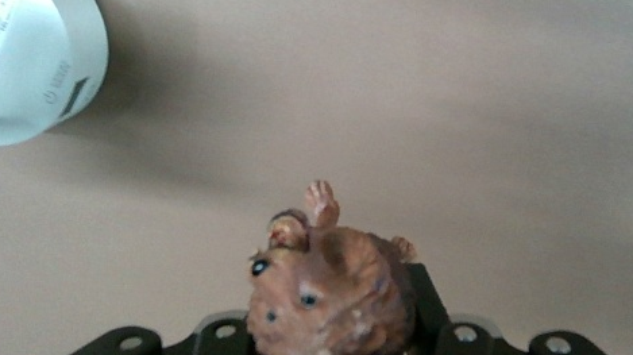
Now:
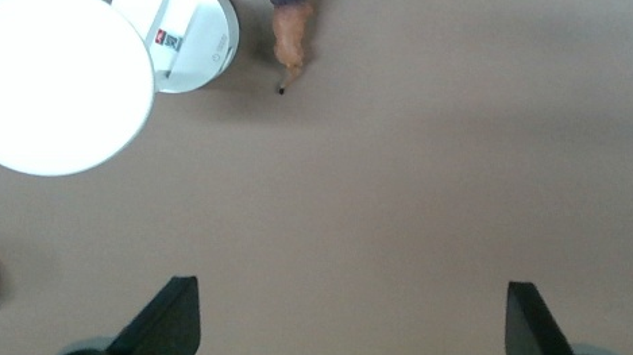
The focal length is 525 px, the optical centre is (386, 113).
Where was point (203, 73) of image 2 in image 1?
[29, 120]
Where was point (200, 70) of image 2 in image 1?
[24, 115]
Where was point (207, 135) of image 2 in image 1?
[55, 201]
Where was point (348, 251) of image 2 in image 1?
out of view
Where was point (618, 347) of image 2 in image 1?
out of view
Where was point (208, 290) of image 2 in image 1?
out of view
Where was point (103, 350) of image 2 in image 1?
on the gripper
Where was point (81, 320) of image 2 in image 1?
out of view
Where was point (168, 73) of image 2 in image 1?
out of view
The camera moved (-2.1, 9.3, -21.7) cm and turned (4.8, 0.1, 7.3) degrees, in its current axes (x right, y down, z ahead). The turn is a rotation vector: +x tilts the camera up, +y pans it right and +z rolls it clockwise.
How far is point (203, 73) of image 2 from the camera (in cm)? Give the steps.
In image 1: (29, 120)
Lens distortion: small
With the camera's turn undone = (29, 120) rotated by (-4.8, -0.1, -7.3) degrees = (31, 210)
Shift in x = 31 - 203 = -172 px
Pixels from centre = 31 - 386 = -355 px
Depth = (focal length * move right - pixels from centre * move ahead) / shift = (525 * (-2.1) - (-355) * (-21.7)) / (-172) = (-1102.5 - 7703.5) / (-172) = -8806 / (-172) = 51.2 cm
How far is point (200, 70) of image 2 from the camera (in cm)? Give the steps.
In image 1: (24, 115)
Lens distortion: small
With the camera's turn undone = (24, 115) rotated by (-4.8, -0.1, -7.3) degrees = (26, 206)
Shift in x = 26 - 200 = -174 px
Pixels from centre = 26 - 386 = -360 px
Depth = (focal length * move right - pixels from centre * move ahead) / shift = (525 * (-2.1) - (-360) * (-21.7)) / (-174) = (-1102.5 - 7812) / (-174) = -8914.5 / (-174) = 51.2 cm
